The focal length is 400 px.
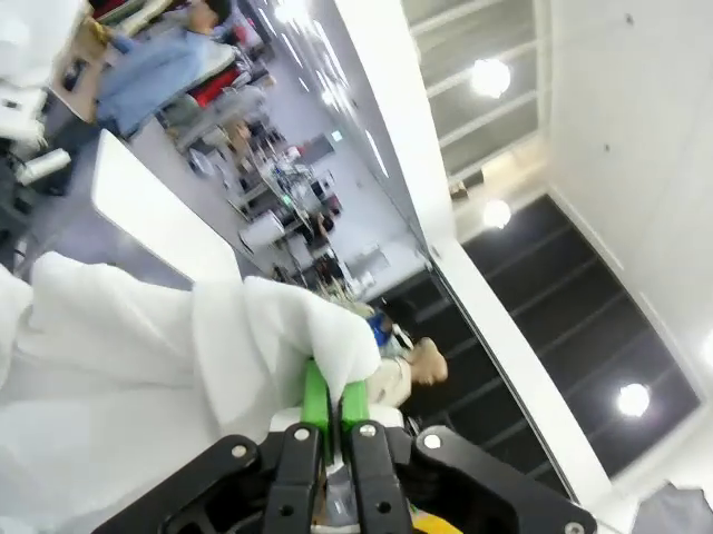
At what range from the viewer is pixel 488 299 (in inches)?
242.58

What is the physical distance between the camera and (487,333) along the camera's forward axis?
235.53 inches

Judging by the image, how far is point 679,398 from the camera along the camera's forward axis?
4.256 m

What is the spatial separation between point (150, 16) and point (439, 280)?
18.788 ft

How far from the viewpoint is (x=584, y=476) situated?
4.565 meters

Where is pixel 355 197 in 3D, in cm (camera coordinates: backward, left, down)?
(-685.3, 1.7, -139.0)

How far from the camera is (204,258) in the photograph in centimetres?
201.6

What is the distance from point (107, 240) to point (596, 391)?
613.4 centimetres

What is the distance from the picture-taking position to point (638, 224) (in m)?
4.021

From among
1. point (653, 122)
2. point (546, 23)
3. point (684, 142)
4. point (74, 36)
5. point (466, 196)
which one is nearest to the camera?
point (74, 36)

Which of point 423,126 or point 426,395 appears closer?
point 423,126

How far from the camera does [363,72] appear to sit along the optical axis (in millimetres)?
3979

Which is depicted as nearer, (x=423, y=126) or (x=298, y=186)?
(x=423, y=126)

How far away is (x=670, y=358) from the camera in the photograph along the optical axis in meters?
4.533

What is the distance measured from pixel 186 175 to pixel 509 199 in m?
4.974

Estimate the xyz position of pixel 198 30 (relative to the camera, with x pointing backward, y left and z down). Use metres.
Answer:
(-1.615, 0.776, -1.219)

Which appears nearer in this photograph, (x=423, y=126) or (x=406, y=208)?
(x=423, y=126)

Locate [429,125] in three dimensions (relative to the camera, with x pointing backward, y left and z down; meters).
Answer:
(-4.764, -0.908, -1.920)

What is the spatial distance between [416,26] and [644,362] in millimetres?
5363

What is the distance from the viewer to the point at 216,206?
5.551 meters

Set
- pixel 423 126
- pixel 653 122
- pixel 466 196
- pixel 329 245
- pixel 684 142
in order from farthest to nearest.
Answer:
pixel 329 245 → pixel 466 196 → pixel 423 126 → pixel 653 122 → pixel 684 142

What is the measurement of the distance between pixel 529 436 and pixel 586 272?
8.745ft

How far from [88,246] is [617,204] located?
5.557m
